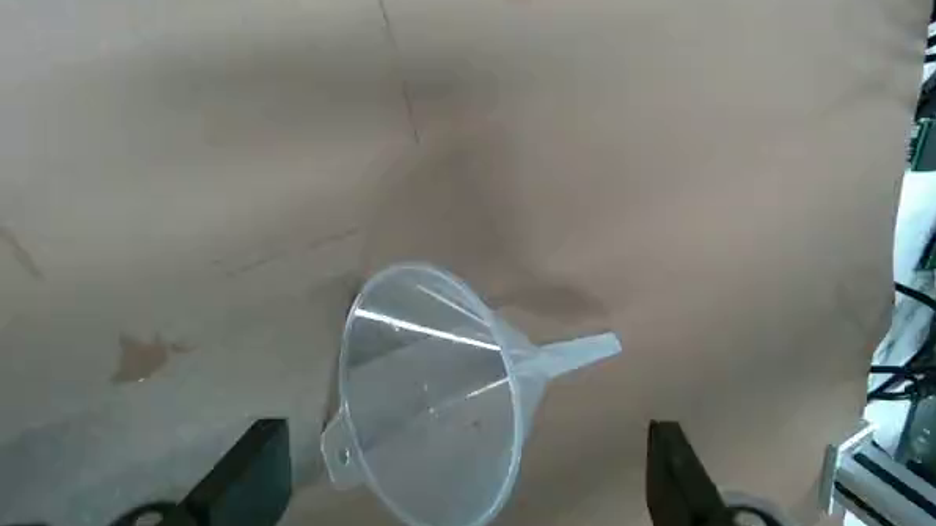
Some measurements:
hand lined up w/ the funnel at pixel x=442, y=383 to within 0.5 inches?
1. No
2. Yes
1

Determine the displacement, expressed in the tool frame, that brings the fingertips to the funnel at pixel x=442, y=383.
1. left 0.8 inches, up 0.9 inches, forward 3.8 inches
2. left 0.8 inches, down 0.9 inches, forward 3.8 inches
2

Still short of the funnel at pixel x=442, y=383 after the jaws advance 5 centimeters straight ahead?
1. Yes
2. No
1

